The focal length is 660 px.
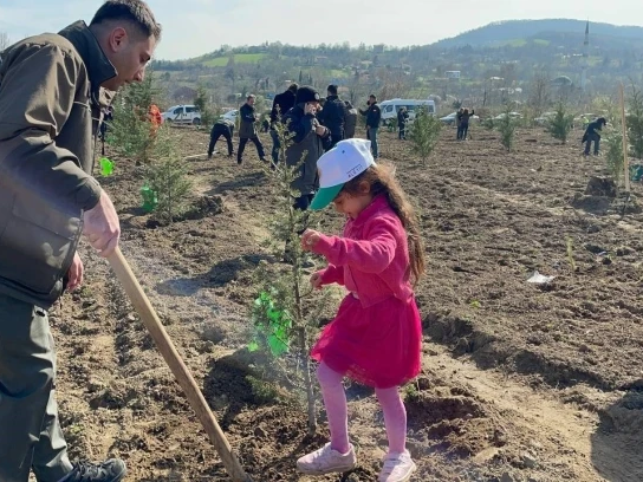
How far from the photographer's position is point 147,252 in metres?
7.27

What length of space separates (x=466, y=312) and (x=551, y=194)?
7.10 meters

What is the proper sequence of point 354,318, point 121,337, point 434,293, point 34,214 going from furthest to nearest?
point 434,293 → point 121,337 → point 354,318 → point 34,214

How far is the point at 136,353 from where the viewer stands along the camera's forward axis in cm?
445

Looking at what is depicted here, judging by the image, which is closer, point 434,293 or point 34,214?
point 34,214

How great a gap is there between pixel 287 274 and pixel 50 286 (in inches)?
52.0

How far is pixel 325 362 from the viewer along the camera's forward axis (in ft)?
9.21

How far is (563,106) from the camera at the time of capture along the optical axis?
24381 millimetres

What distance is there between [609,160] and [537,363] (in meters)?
8.85

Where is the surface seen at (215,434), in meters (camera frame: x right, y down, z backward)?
(-0.43, 0.79, -2.70)

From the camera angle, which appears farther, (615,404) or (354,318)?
(615,404)

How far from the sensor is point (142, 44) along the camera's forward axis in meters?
2.53

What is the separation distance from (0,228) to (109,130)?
14253 millimetres

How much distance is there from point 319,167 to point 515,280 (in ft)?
13.6

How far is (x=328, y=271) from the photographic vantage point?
118 inches

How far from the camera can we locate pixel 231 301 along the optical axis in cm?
568

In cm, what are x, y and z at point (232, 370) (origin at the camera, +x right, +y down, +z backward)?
(-56, 81, -412)

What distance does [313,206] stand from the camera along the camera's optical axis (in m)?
2.86

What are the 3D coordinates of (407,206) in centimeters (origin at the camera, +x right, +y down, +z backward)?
(37, -15, -285)

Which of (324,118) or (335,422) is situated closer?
(335,422)

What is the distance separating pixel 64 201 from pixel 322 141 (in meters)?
7.65

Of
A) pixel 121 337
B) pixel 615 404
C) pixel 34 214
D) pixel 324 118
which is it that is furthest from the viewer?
pixel 324 118

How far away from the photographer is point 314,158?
857 centimetres
